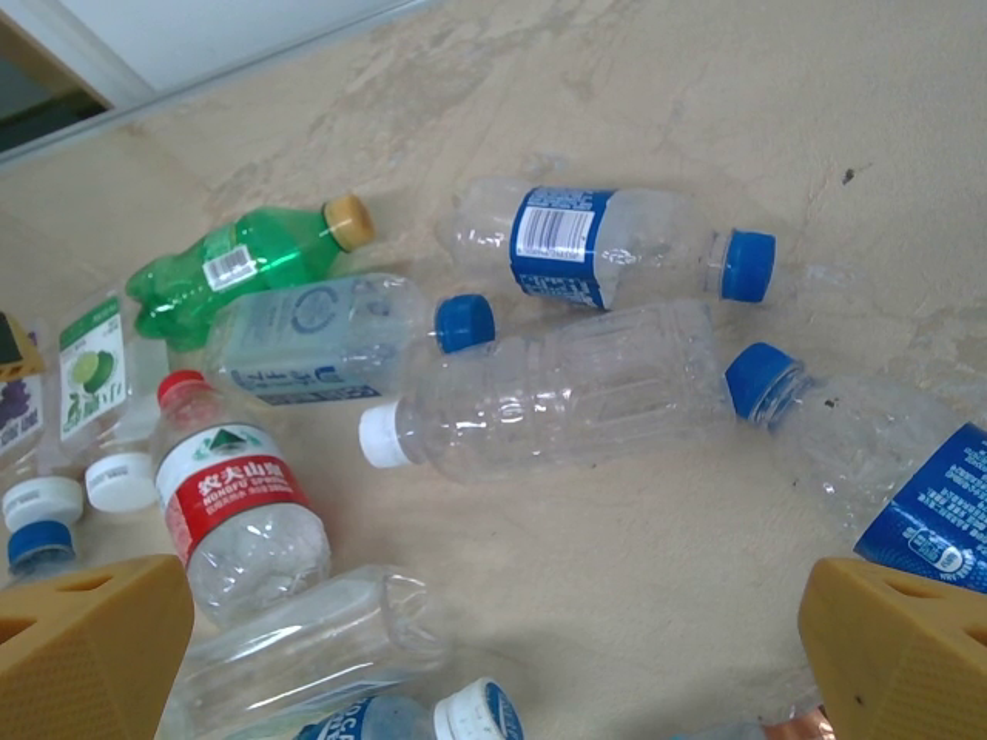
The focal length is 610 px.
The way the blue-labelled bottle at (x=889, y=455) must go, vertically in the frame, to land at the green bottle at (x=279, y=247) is up.
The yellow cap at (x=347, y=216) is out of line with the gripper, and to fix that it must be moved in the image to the right.
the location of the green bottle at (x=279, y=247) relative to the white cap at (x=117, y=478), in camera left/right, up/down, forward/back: 3.6 inches to the right, 5.3 inches up and 0.3 inches forward
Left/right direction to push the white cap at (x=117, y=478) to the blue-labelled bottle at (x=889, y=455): right.
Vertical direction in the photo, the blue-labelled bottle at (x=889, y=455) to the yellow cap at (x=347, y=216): up.
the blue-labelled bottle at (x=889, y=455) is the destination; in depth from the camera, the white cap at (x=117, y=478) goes closer
